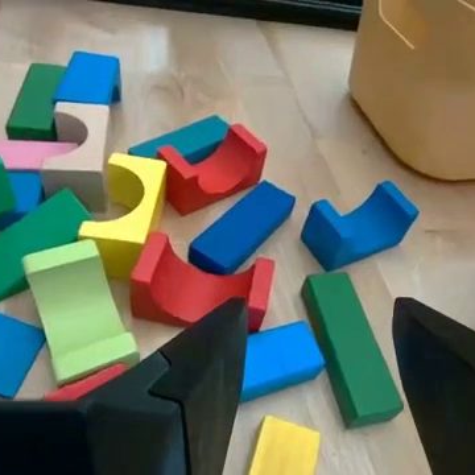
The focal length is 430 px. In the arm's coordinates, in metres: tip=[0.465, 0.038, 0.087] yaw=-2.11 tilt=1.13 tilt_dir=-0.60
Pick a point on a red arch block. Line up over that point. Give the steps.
Red arch block: pixel (178, 292)
Spot straight below the gripper: (278, 425)
Offset right in the picture ≈ -0.048 m
Offset up in the picture ≈ 0.060 m
Picture right, in the arm's axes = (cos(yaw), sin(yaw)) = (cos(-2.11), sin(-2.11)) = (-0.513, -0.858)
Picture up, in the arm's axes = (-sin(yaw), cos(yaw)) = (0.858, -0.513)
Move = offset right * picture right + offset up * picture up = -0.048 * (-0.513, -0.858) + 0.060 * (0.858, -0.513) = (0.076, 0.010) m
Goal = tip + move = (0.465, 0.038) + (0.076, 0.010) = (0.541, 0.048) m
Length of the move = sqrt(0.076^2 + 0.010^2) = 0.077 m
Lined up already (within 0.02 m)? 0.077 >= 0.02, so no
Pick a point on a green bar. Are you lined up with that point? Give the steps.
Green bar: pixel (366, 393)
Spot straight below the gripper: (278, 425)
Offset right in the picture ≈ 0.038 m
Offset up in the picture ≈ 0.018 m
Picture right, in the arm's axes = (cos(yaw), sin(yaw)) = (cos(-2.11), sin(-2.11)) = (-0.513, -0.858)
Picture up, in the arm's axes = (-sin(yaw), cos(yaw)) = (0.858, -0.513)
Move = offset right * picture right + offset up * picture up = 0.038 * (-0.513, -0.858) + 0.018 * (0.858, -0.513) = (-0.004, -0.042) m
Goal = tip + move = (0.465, 0.038) + (-0.004, -0.042) = (0.461, -0.004) m
Length of the move = sqrt((-0.004)^2 + (-0.042)^2) = 0.042 m
Lined up (within 0.02 m)? 0.042 >= 0.02, so no
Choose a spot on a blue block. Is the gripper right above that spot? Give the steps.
Blue block: pixel (228, 242)
Spot straight below the gripper: (278, 425)
Offset right in the picture ≈ -0.028 m
Offset up in the picture ≈ 0.093 m
Picture right, in the arm's axes = (cos(yaw), sin(yaw)) = (cos(-2.11), sin(-2.11)) = (-0.513, -0.858)
Picture up, in the arm's axes = (-sin(yaw), cos(yaw)) = (0.858, -0.513)
Move = offset right * picture right + offset up * picture up = -0.028 * (-0.513, -0.858) + 0.093 * (0.858, -0.513) = (0.094, -0.024) m
Goal = tip + move = (0.465, 0.038) + (0.094, -0.024) = (0.559, 0.014) m
Length of the move = sqrt(0.094^2 + (-0.024)^2) = 0.097 m
Lined up (within 0.02 m)? 0.097 >= 0.02, so no
